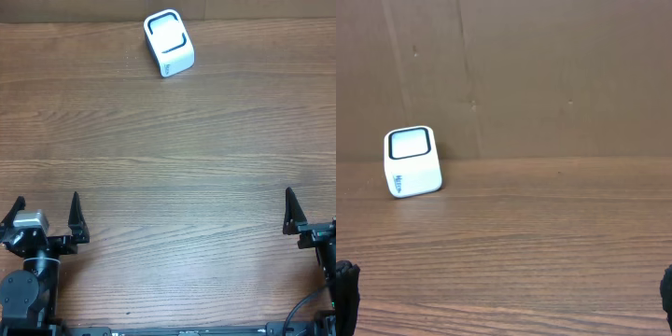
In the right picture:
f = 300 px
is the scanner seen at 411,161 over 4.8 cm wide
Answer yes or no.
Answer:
yes
